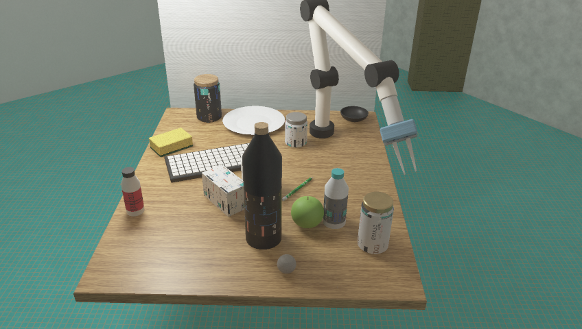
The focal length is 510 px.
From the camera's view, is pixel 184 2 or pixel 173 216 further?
pixel 184 2

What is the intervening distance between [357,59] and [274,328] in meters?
0.987

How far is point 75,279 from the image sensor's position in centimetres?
199.9

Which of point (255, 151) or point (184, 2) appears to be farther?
point (184, 2)

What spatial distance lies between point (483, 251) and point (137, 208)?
1.496 metres

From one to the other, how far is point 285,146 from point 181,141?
325mm

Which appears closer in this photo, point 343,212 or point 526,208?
point 343,212

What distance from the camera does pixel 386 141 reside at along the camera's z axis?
132.2cm

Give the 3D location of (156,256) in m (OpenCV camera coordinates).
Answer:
(-0.314, 0.214, 1.197)

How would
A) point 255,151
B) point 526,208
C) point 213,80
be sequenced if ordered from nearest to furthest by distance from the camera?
point 255,151
point 213,80
point 526,208

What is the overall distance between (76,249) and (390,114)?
1.494 m

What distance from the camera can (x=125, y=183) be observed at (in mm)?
1273

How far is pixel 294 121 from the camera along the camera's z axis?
1571 millimetres

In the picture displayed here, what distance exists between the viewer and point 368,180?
1.474 metres

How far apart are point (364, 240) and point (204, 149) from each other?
2.118 feet

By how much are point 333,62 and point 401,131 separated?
2.051 ft

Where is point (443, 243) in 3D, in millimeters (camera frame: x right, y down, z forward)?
(655, 340, 2204)

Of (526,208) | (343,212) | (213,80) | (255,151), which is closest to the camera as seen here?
(255,151)

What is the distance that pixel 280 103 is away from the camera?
1.942 meters

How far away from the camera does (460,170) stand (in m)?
2.698

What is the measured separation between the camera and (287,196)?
1.391 m

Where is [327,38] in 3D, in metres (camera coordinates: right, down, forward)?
(0.129, -0.445, 1.804)

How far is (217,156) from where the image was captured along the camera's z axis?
154.2 centimetres
